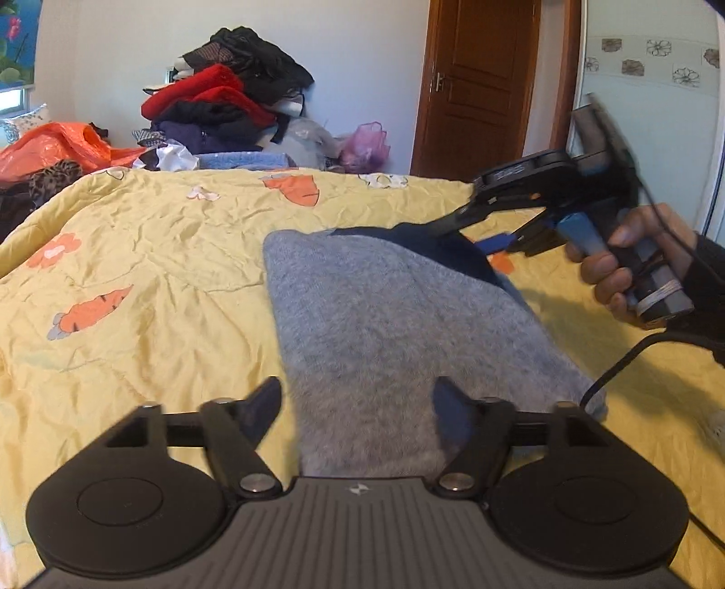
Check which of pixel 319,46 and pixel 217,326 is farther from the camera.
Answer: Pixel 319,46
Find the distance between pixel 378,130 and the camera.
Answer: Approx. 1.87 m
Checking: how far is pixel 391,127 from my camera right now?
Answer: Approx. 2.15 m
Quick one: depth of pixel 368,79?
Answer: Approx. 1.94 m
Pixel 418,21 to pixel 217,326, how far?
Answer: Approx. 2.49 m
